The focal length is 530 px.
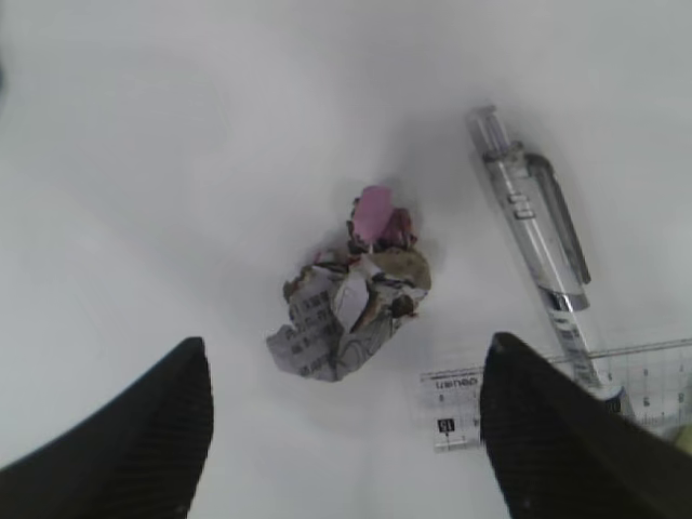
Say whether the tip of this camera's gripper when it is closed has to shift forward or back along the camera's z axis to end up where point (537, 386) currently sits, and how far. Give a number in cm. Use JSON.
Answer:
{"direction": "back", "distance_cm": 2.9}

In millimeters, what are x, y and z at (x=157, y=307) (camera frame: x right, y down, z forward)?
(-62, 23, 173)

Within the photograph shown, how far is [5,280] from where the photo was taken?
0.567ft

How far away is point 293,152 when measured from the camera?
0.152 m

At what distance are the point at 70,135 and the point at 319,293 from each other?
0.280ft

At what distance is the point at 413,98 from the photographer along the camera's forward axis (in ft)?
0.474

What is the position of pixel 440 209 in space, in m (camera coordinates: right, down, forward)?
(0.027, -0.008, 0.155)

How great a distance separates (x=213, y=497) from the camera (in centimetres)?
20.2

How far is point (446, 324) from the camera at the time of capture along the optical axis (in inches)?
6.65

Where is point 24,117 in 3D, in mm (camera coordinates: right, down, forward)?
(-93, -35, 153)

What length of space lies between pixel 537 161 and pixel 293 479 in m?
0.141

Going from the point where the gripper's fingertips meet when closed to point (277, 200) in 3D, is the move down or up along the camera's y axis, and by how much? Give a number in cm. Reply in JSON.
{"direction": "up", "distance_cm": 3.7}

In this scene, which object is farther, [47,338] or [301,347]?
[47,338]

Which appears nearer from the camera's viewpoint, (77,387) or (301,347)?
(301,347)

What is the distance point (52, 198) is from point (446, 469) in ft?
0.521

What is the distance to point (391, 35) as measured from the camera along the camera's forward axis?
0.139 m

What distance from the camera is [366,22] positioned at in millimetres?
138

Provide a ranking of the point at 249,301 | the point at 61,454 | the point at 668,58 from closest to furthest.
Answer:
the point at 61,454
the point at 668,58
the point at 249,301

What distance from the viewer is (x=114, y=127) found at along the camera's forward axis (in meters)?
0.152

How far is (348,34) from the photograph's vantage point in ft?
0.458

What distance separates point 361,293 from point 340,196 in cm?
3.1

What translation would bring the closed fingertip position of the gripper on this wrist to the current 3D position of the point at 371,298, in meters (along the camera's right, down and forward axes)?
(0.007, -0.009, 0.021)

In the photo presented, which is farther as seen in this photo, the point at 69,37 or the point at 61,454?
the point at 69,37

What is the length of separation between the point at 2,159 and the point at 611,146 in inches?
6.86

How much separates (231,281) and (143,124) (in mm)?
53

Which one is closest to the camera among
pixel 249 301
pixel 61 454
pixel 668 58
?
pixel 61 454

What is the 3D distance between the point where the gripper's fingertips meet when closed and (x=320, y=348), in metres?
0.034
